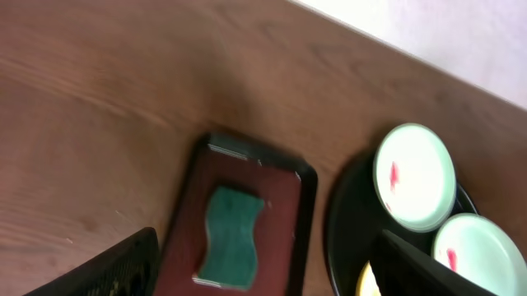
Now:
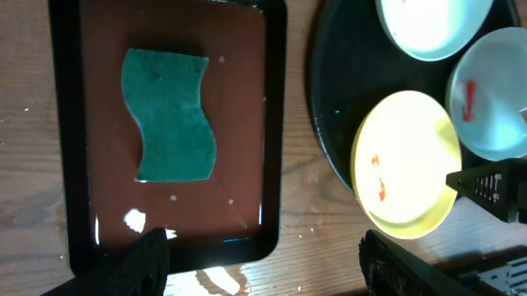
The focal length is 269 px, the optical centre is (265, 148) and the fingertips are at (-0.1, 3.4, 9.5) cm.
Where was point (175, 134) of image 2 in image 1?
[232, 249]
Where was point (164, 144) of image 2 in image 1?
[223, 255]
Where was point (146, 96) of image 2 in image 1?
[221, 218]
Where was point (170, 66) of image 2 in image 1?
[241, 201]
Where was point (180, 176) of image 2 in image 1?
[227, 281]
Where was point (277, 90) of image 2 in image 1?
[304, 232]
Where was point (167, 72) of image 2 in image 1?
[238, 205]
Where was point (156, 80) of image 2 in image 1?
[230, 208]
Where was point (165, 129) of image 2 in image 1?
[226, 244]
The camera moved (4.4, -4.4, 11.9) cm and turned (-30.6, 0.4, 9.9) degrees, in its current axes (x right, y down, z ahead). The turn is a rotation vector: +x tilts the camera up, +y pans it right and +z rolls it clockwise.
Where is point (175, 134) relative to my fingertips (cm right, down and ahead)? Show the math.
Match in image 1: (232, 249)
Lens distortion: small
Corrected for the turn = (232, 249) rotated by (30.6, -0.4, -9.9) degrees = (237, 105)
Parallax in x = 237 − 175 = 62 px
Pixels from centre = 237 − 265 = -28 px
Depth = (focal length × move right − pixels from centre × move ahead) / parallax = (269 × 4.4 − (-28) × 11.9) / 62 = (1183.6 − (-333.2)) / 62 = 1516.8 / 62 = 24.5 cm
Right of the camera = (x − centre x) × depth / focal length = (175 − 265) × 24.5 / 269 = -8.2 cm
Down from the camera = (y − centre y) × depth / focal length = (134 − 148) × 24.5 / 269 = -1.3 cm
From the fingertips = (right, down, depth) − fingertips = (-8.2, -1.3, 24.5) − (-0.1, 3.4, 9.5) = (-8.1, -4.7, 15.0) cm
Between the fingers? no
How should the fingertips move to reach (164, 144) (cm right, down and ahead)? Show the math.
Match in image 1: (223, 255)
Lens distortion: small
Corrected for the turn = (223, 255) rotated by (30.6, -0.4, -9.9) degrees = (230, 112)
Parallax in x = 230 − 164 = 66 px
Pixels from centre = 230 − 265 = -35 px
Depth = (focal length × move right − pixels from centre × move ahead) / parallax = (269 × 4.4 − (-35) × 11.9) / 66 = (1183.6 − (-416.5)) / 66 = 1600.1 / 66 = 24.2 cm
Right of the camera = (x − centre x) × depth / focal length = (164 − 265) × 24.2 / 269 = -9.1 cm
Down from the camera = (y − centre y) × depth / focal length = (144 − 148) × 24.2 / 269 = -0.4 cm
From the fingertips = (right, down, depth) − fingertips = (-9.1, -0.4, 24.2) − (-0.1, 3.4, 9.5) = (-9.0, -3.8, 14.7) cm
Between the fingers? no
